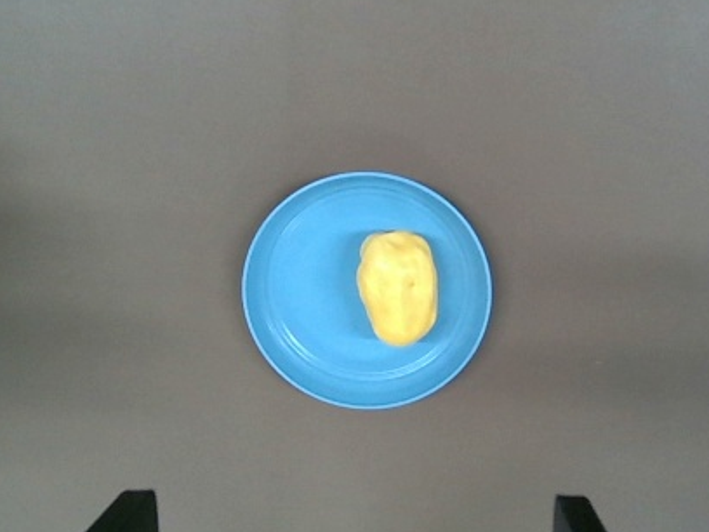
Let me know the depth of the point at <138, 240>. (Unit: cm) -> ~56.9 cm
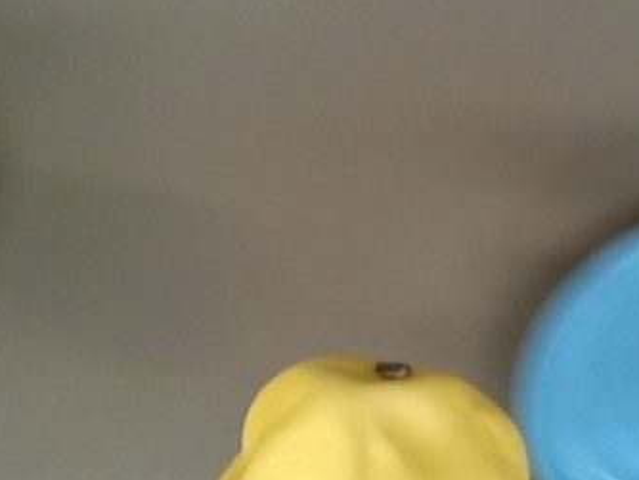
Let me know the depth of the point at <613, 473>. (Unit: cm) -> ~35.7 cm
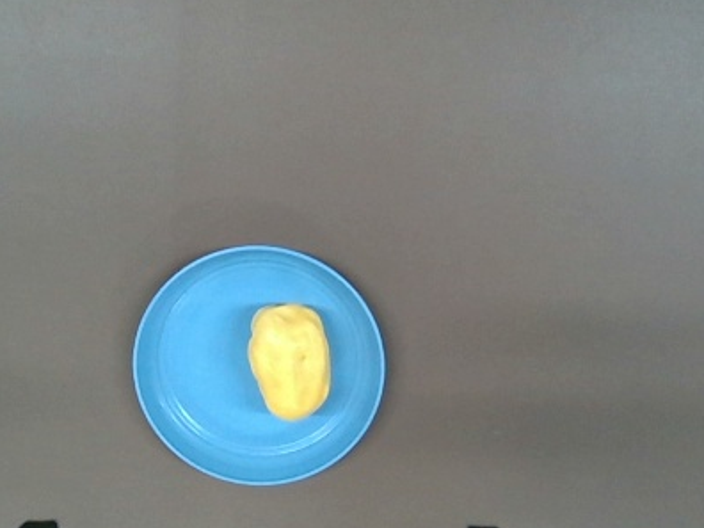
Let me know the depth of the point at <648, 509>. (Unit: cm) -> ~60.2 cm
